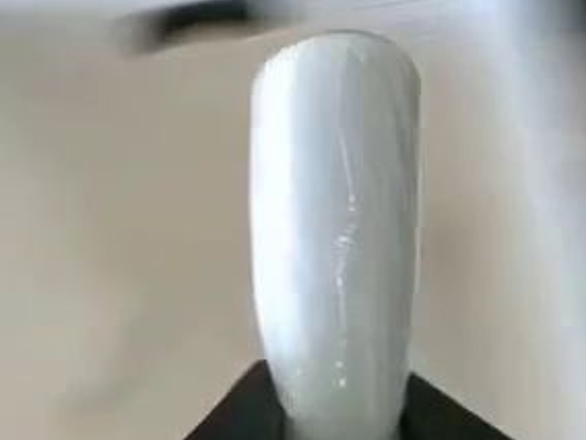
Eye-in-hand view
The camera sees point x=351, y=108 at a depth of 8.7 cm.
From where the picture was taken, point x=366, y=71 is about 8.8 cm away.
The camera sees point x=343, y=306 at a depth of 8.3 cm.
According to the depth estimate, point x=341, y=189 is 8.6 cm from the camera.
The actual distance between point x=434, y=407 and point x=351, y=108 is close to 4.0 cm.
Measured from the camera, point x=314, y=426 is 8.0 cm away.
